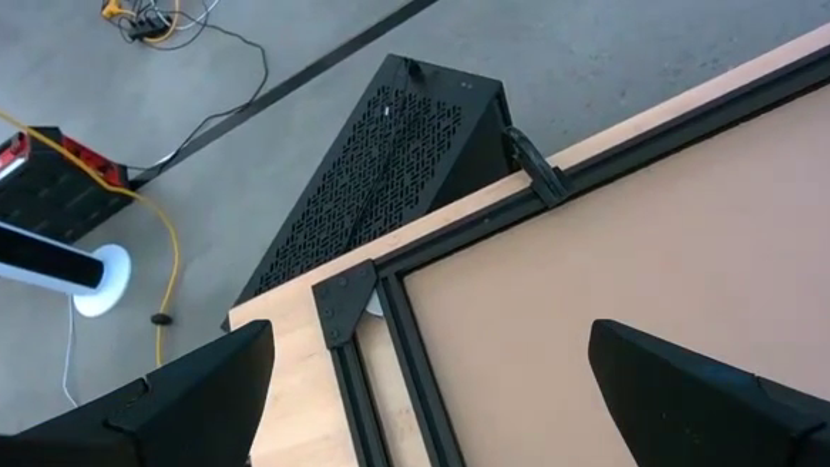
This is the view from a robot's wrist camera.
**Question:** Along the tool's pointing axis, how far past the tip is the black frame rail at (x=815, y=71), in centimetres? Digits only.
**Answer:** 24.1

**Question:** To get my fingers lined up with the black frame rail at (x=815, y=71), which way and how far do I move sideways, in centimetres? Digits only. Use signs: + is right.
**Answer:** 27.9

